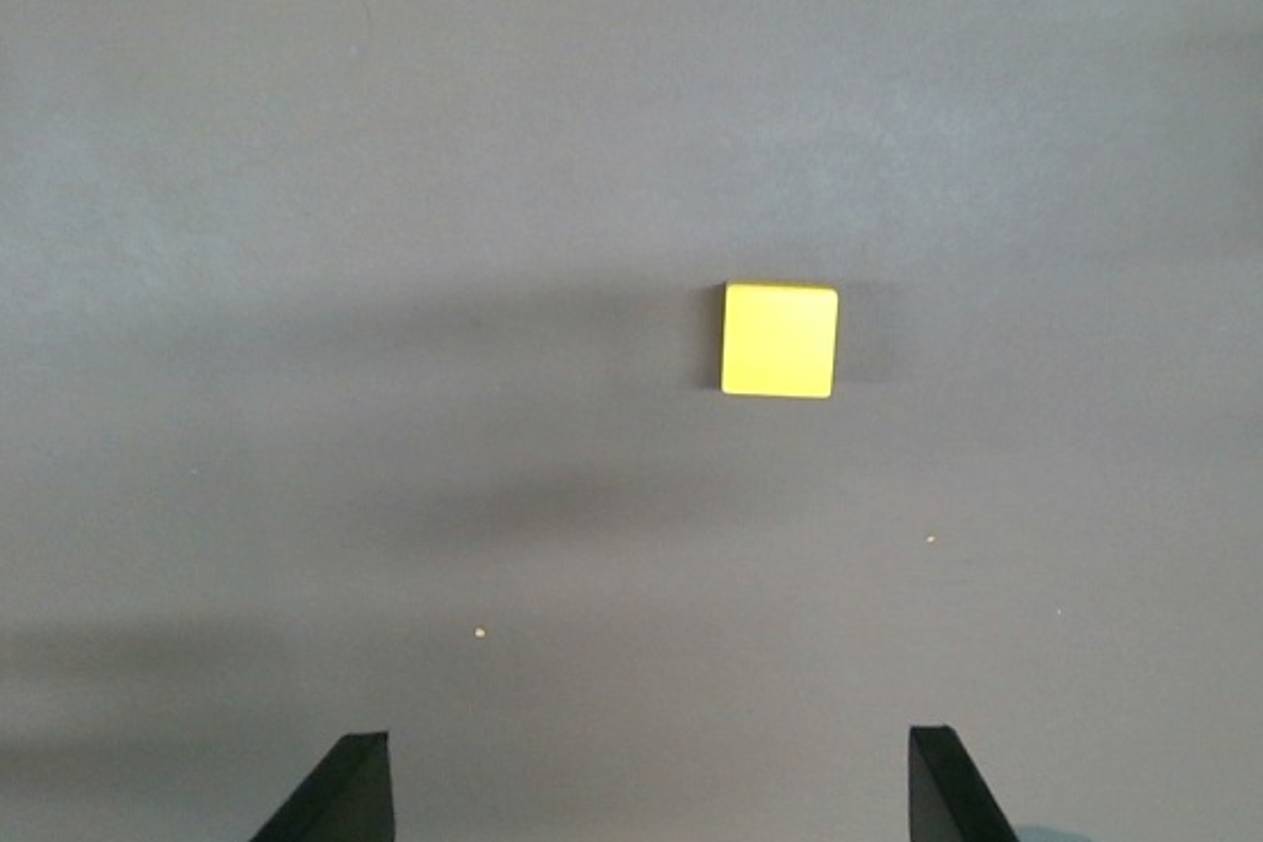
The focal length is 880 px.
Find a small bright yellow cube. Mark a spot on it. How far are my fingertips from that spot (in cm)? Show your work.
Where the fingertips would meet: at (650, 745), depth ≈ 16.4 cm
Small bright yellow cube: at (777, 324), depth ≈ 39.9 cm
Forward = object depth − fingertip depth = 39.9 − 16.4 = 23.5 cm
Right of the fingertips ≈ 4.2 cm
Down from the fingertips ≈ -10.5 cm
Straight-line distance = √(forward² + right² + down²) = √(23.5² + 4.2² + (-10.5)²) = 26.1 cm
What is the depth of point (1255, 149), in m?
0.415
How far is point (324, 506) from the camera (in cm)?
46.4
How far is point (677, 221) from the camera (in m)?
0.429
